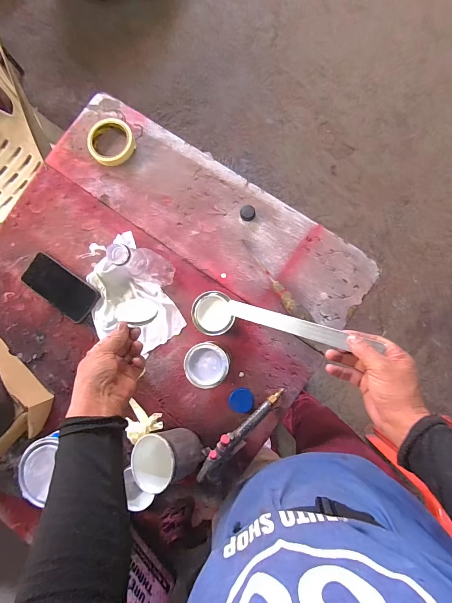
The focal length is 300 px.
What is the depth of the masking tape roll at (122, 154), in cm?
62.9
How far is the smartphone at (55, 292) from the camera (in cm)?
61.7
